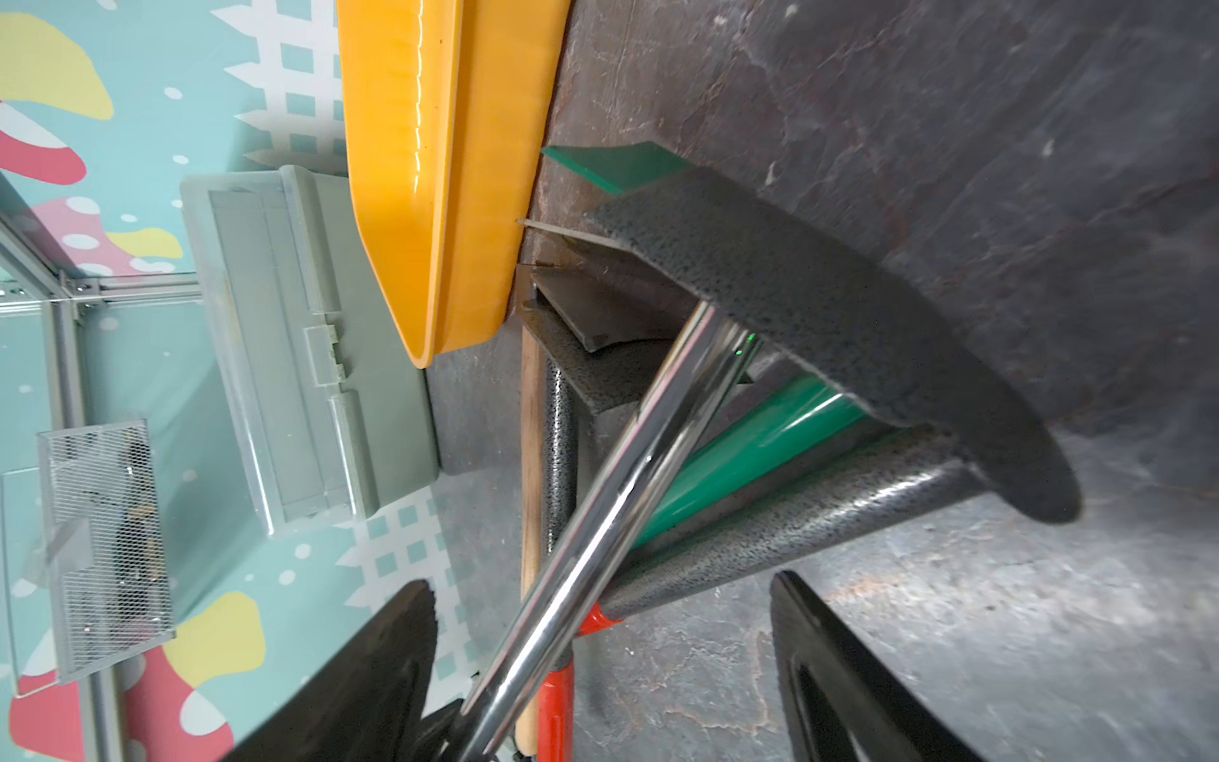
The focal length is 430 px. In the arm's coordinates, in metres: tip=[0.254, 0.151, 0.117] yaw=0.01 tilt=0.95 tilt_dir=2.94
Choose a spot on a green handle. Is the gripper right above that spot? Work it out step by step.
Green handle: pixel (758, 428)
Going straight down, the gripper lands at: (797, 492)
Error right in the picture ≈ -0.022 m
Error up in the picture ≈ 0.011 m
Picture right, in the arm's axes = (cos(yaw), sin(yaw)) = (cos(0.01), sin(0.01)) = (1.000, 0.010)
Picture up, in the arm's axes = (-sin(yaw), cos(yaw)) = (-0.010, 1.000)
Move = error right * picture right + error up * picture up = -0.022 * (1.000, 0.010) + 0.011 * (-0.010, 1.000) = (-0.022, 0.011) m
New position = tip + move = (0.254, 0.151) + (-0.022, 0.011) = (0.232, 0.162) m
Distance to move = sqrt((-0.022)^2 + 0.011^2) = 0.025 m
Lined up (within 0.02 m)? 0.025 >= 0.02, so no
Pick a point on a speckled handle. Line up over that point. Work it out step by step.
Speckled handle: pixel (758, 528)
Going straight down, the gripper lands at: (797, 492)
Error right in the picture ≈ -0.012 m
Error up in the picture ≈ -0.020 m
Picture right, in the arm's axes = (cos(yaw), sin(yaw)) = (cos(0.01), sin(0.01)) = (1.000, 0.010)
Picture up, in the arm's axes = (-sin(yaw), cos(yaw)) = (-0.010, 1.000)
Move = error right * picture right + error up * picture up = -0.012 * (1.000, 0.010) + (-0.020) * (-0.010, 1.000) = (-0.012, -0.020) m
New position = tip + move = (0.254, 0.151) + (-0.012, -0.020) = (0.242, 0.131) m
Distance to move = sqrt((-0.012)^2 + (-0.020)^2) = 0.023 m
Lined up already (within 0.02 m)? 0.023 >= 0.02, so no
